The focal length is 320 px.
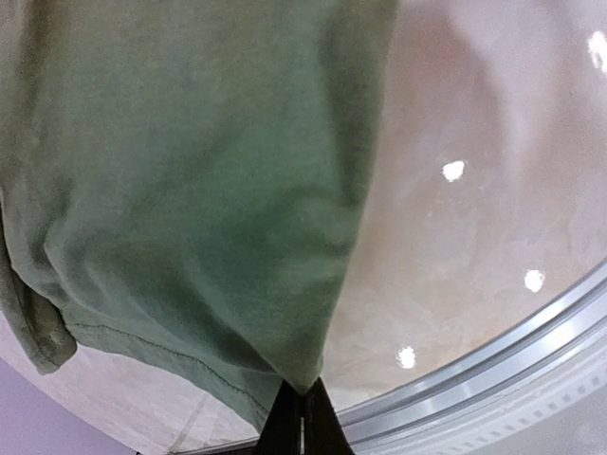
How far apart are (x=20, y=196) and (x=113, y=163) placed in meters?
0.06

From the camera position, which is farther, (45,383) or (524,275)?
(45,383)

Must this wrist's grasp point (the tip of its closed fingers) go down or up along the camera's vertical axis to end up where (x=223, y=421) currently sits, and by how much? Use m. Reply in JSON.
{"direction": "down", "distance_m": 0.083}

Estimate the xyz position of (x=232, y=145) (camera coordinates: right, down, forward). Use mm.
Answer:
(-18, -20, 81)

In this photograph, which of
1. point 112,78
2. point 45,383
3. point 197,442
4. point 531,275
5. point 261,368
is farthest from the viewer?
point 45,383

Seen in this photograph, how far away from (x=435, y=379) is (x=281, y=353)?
82mm

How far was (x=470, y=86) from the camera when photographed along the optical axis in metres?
0.07

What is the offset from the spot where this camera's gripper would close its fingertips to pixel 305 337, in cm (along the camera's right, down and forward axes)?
(0.1, -1.4, 1.1)

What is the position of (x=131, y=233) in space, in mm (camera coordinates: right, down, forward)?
(-58, 4, 101)

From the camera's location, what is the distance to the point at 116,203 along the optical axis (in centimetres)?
9.3

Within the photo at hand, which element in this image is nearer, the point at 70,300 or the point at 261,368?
the point at 261,368

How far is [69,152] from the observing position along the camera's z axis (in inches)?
3.42

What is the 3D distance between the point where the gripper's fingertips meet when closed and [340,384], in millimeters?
57

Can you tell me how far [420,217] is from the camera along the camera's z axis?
0.09 meters

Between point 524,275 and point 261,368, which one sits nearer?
point 524,275

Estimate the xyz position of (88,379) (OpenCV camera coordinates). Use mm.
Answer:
(-170, 126, 199)

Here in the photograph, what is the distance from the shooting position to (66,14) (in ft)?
0.21

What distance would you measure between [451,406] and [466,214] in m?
0.12

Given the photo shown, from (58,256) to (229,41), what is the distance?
10.9 centimetres

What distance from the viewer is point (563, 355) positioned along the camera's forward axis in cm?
11.6

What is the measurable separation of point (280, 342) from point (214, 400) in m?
0.10

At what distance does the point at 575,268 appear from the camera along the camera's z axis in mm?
91

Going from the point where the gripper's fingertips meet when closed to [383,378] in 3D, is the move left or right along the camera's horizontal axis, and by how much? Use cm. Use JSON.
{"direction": "right", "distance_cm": 3.8}

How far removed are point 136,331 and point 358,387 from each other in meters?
0.11

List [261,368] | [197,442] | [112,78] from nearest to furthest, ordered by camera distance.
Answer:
[112,78]
[261,368]
[197,442]

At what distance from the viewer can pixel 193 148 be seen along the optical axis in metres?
0.08

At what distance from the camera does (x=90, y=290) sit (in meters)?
0.12
